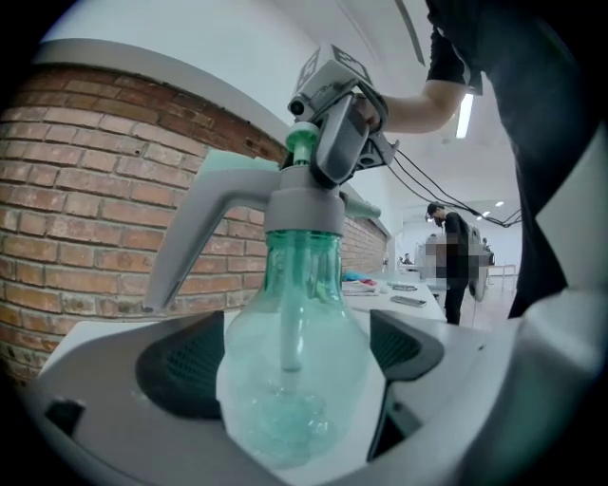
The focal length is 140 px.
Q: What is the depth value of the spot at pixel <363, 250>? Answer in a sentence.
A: From where the picture was taken, the spot at pixel <363, 250> is about 59 in away.
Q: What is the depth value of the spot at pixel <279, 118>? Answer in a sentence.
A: From where the picture was taken, the spot at pixel <279, 118> is about 16 in away.
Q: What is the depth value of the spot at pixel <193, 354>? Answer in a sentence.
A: From where the picture was taken, the spot at pixel <193, 354> is about 2 in away.
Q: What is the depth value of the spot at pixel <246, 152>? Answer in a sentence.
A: From where the picture was taken, the spot at pixel <246, 152> is about 18 in away.
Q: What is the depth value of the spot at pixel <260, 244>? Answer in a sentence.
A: From where the picture was taken, the spot at pixel <260, 244> is about 20 in away.
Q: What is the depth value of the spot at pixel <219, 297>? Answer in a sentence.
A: From where the picture was taken, the spot at pixel <219, 297> is about 15 in away.
